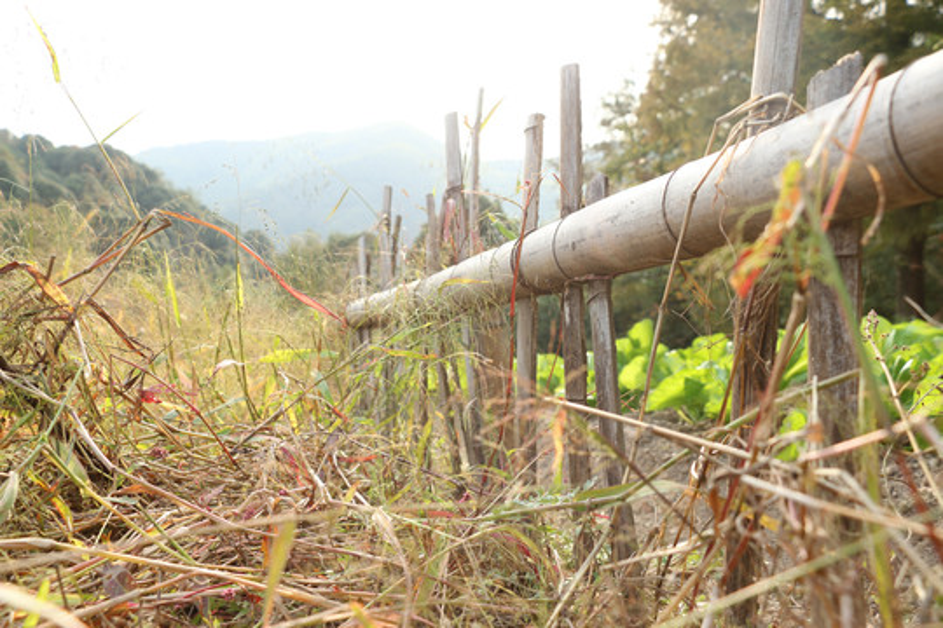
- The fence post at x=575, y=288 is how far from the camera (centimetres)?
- 164.2 cm.
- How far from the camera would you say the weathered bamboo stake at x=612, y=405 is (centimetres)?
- 156.5 cm.
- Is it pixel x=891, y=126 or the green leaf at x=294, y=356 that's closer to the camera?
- Pixel x=891, y=126.
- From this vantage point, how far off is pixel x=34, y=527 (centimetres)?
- 115.5 cm.
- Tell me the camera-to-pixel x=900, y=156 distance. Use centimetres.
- 98.1 cm.
